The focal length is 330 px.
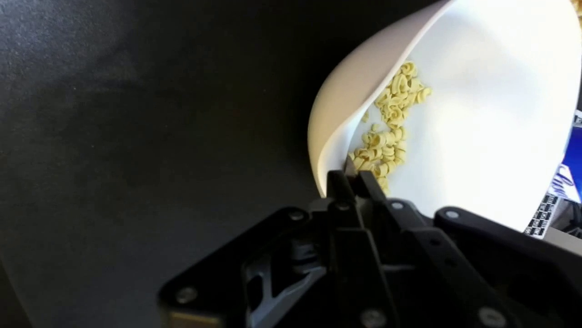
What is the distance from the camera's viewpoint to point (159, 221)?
0.306 metres

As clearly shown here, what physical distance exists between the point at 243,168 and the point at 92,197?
13.2cm

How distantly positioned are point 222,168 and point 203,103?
0.066 meters

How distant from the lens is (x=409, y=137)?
375 millimetres

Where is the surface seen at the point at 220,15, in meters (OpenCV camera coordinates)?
(-0.061, -0.127, 0.283)

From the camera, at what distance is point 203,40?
28.1 cm

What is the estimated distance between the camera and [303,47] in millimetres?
332

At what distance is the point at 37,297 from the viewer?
272mm

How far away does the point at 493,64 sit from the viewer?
0.333 meters

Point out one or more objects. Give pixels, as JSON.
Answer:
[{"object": "spoon", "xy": [349, 166]}]

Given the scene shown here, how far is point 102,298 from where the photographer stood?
0.300 m

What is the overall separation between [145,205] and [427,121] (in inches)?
11.95

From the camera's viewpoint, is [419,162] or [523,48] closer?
[523,48]

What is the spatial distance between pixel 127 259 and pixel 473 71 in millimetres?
382

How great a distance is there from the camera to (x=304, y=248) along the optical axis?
119 millimetres

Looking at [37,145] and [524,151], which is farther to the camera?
[524,151]

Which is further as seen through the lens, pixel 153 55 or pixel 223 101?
pixel 223 101

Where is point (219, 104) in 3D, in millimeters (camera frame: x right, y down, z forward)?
(-66, -55, 304)
